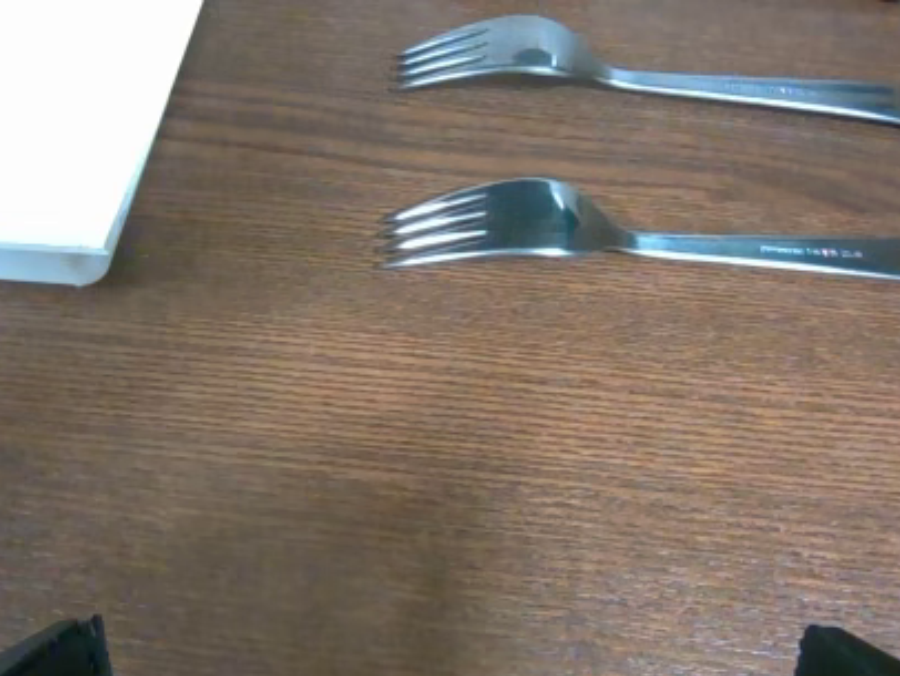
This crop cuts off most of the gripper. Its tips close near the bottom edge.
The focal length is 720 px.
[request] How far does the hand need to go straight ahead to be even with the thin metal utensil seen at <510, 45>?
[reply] Approximately 8.1 inches.
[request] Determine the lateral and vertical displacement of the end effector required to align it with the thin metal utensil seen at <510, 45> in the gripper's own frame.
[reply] It's 0.9 inches to the right and 3.1 inches up.
